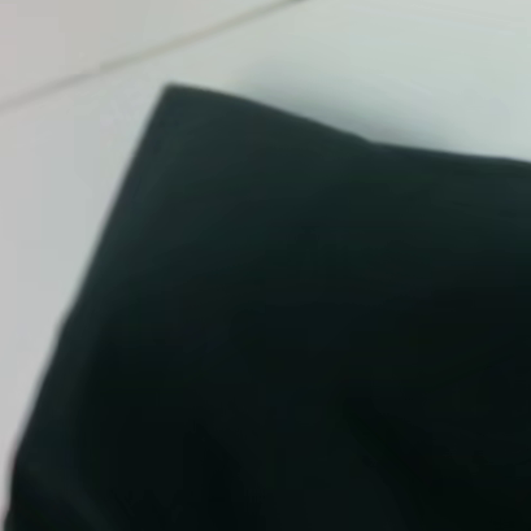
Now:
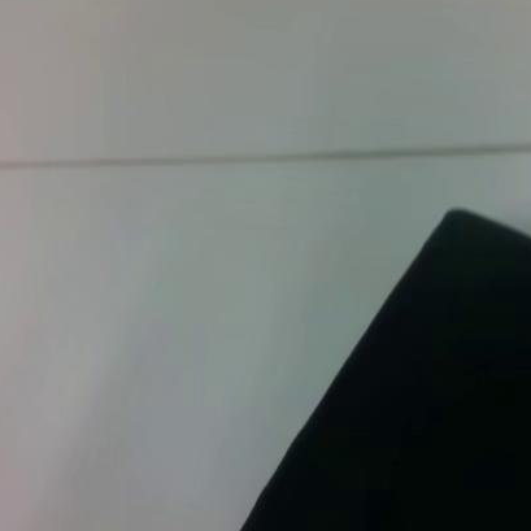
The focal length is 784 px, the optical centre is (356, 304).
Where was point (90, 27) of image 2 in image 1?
out of view
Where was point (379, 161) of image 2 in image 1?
[107, 81]
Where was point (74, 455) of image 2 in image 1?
out of view
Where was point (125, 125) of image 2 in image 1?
out of view
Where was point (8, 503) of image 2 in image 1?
out of view
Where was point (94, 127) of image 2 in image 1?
out of view
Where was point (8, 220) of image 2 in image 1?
out of view
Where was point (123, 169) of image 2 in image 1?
out of view
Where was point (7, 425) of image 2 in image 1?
out of view
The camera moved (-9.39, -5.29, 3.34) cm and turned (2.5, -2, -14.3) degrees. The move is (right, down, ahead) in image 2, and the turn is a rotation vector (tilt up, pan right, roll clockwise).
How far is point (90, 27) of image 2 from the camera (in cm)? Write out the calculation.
Same point in image 1: out of view, so can't triangulate
Depth ≈ 54.4 cm
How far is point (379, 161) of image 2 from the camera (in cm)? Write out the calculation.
Same point in image 1: (107, 81)
Lens distortion: small
Without the rotation = (107, 81) rotated by (-2.5, 2, 14.3) degrees = (196, 69)
Parallax in x = 196 - 379 = -183 px
Pixels from centre = 196 - 356 = -160 px
Depth = (focal length · move right - pixels from centre · move ahead) / parallax = (784 · (-9.39) - (-160) · 3.34) / (-183) = (-7361.76 - (-534.4)) / (-183) = -6827.36 / (-183) = 37.3 cm
